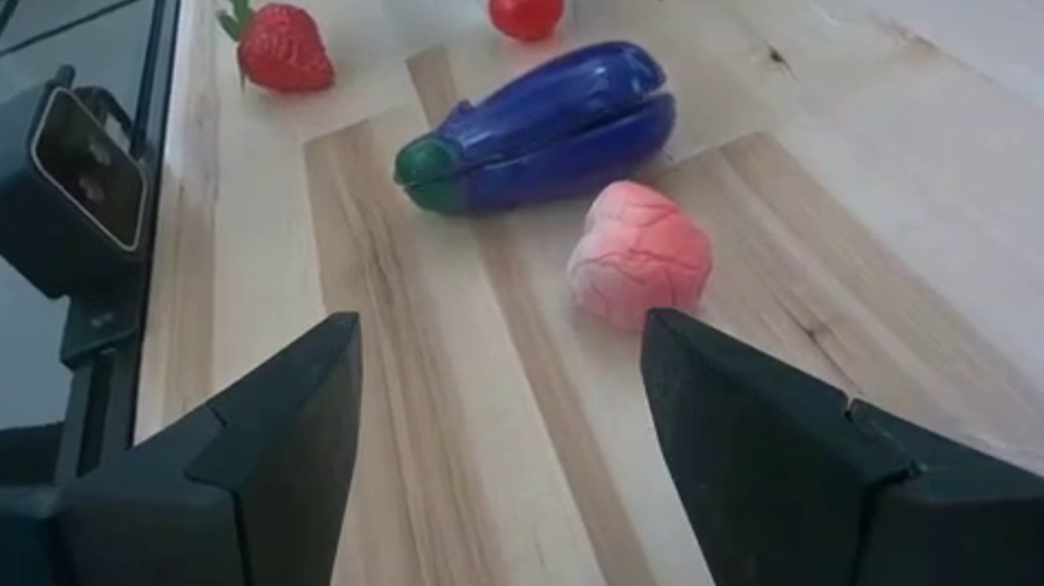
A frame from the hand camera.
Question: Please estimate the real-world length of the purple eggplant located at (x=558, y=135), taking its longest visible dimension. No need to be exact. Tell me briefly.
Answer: Looks like 3 inches.

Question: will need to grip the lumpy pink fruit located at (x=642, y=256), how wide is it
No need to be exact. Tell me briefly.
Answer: roughly 1 inch

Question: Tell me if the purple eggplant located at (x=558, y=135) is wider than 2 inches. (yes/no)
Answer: no

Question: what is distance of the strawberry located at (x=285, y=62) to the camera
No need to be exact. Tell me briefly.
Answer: 10 inches.

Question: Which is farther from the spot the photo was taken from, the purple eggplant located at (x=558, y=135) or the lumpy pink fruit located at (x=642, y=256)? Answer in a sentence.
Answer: The purple eggplant is the farther one.

